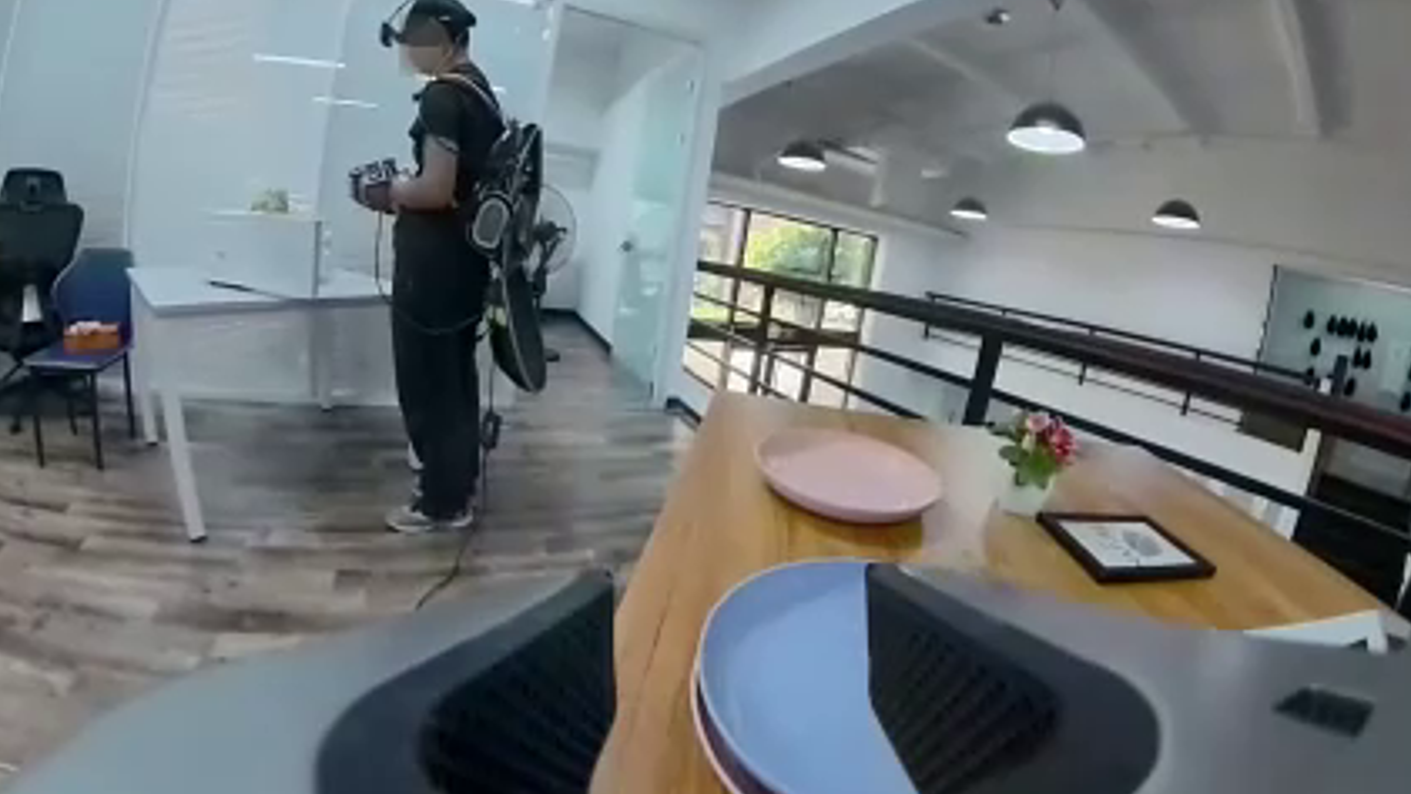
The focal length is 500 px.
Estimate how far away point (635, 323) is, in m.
3.502
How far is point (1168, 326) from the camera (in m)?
5.137
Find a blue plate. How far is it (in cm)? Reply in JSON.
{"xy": [782, 665], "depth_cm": 32.1}
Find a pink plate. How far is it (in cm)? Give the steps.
Position in the image: (842, 474)
Endpoints: (763, 466), (939, 488)
Apparent size = √((939 − 763)² + (488 − 466)²) = 177 px
Physical size ≈ 23.7 cm
Distance from the camera = focal length × physical size / apparent size = 500 × 23.7 / 177 = 66.9 cm
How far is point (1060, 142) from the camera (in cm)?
281.0
